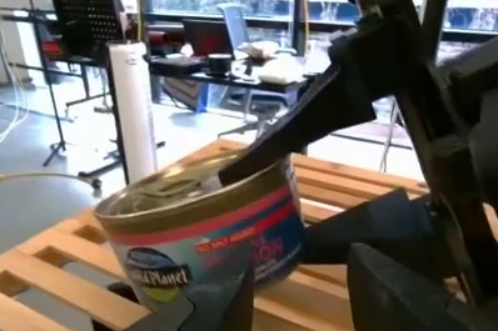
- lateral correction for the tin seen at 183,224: Left.
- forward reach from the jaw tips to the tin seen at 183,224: 0.044 m.
